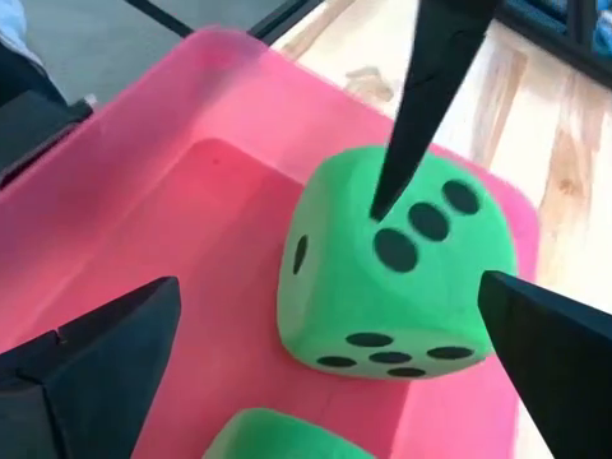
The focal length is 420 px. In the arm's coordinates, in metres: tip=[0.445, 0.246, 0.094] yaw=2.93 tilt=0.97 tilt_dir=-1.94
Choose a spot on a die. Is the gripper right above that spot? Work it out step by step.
Die: at (380, 320)
Where the gripper would land: (275, 385)
Error right in the picture ≈ 0.021 m
Error up in the picture ≈ 0.006 m
Picture right, in the arm's axes = (cos(yaw), sin(yaw)) = (cos(2.93), sin(2.93)) = (-0.978, 0.210)
Picture up, in the arm's axes = (-sin(yaw), cos(yaw)) = (-0.210, -0.978)
Move = error right · picture right + error up · picture up = 0.021 · (-0.978, 0.210) + 0.006 · (-0.210, -0.978) = (-0.022, -0.001) m
New position = tip + move = (0.445, 0.246) + (-0.022, -0.001) = (0.423, 0.245) m
Length of the move = √((-0.022)² + (-0.001)²) = 0.022 m
Lined up (within 0.02 m)? 0.022 ≥ 0.02, so no
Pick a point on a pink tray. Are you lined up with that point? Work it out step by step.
Pink tray: at (158, 198)
Where the gripper would land: (275, 385)
Error right in the picture ≈ -0.066 m
Error up in the picture ≈ 0.089 m
Picture right, in the arm's axes = (cos(yaw), sin(yaw)) = (cos(2.93), sin(2.93)) = (-0.978, 0.210)
Picture up, in the arm's axes = (-sin(yaw), cos(yaw)) = (-0.210, -0.978)
Move = error right · picture right + error up · picture up = -0.066 · (-0.978, 0.210) + 0.089 · (-0.210, -0.978) = (0.046, -0.101) m
New position = tip + move = (0.445, 0.246) + (0.046, -0.101) = (0.491, 0.145) m
Length of the move = √(0.046² + (-0.101)²) = 0.111 m
Lined up (within 0.02 m)? 0.111 ≥ 0.02, so no
